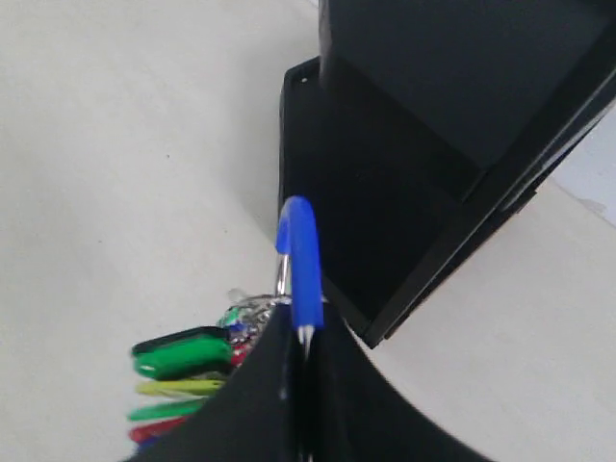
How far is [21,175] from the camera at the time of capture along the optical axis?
0.363m

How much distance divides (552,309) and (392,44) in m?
0.278

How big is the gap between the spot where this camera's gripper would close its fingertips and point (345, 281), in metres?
0.211

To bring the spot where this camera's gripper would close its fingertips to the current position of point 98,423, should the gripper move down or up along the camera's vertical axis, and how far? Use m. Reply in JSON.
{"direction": "down", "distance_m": 0.091}

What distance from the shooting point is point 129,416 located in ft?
0.922

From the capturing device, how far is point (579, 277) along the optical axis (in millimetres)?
413

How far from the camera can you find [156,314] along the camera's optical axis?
0.320 m

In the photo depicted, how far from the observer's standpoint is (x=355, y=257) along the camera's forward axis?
33.4 cm

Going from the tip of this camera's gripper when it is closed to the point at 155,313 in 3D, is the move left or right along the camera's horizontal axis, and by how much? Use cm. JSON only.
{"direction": "left", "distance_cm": 10.1}

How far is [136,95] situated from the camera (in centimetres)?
43.6

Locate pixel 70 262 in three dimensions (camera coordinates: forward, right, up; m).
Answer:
(0.329, -0.162, -0.036)

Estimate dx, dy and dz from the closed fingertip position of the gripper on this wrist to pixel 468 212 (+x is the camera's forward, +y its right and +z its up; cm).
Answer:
(8.7, 7.1, 3.1)

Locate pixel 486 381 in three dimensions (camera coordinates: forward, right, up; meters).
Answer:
(0.338, 0.127, -0.121)

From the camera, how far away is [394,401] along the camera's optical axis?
0.246 ft

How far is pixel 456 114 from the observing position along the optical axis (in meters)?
0.200

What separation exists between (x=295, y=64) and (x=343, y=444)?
48.7 cm

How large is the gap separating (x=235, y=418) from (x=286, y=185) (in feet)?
1.016

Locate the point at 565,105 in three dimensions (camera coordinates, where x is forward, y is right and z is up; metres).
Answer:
(0.158, 0.085, 0.035)

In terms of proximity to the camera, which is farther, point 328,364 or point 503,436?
point 503,436

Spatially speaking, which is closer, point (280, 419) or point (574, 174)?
point (280, 419)

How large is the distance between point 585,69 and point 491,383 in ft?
0.838

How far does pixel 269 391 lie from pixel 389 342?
0.279 m

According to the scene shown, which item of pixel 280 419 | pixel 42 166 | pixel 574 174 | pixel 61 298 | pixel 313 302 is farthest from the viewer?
pixel 574 174

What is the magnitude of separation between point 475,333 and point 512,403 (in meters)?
0.052

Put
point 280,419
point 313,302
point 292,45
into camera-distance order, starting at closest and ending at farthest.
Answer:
point 280,419 < point 313,302 < point 292,45

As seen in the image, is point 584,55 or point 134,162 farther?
point 134,162

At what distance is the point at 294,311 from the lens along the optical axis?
0.353 ft
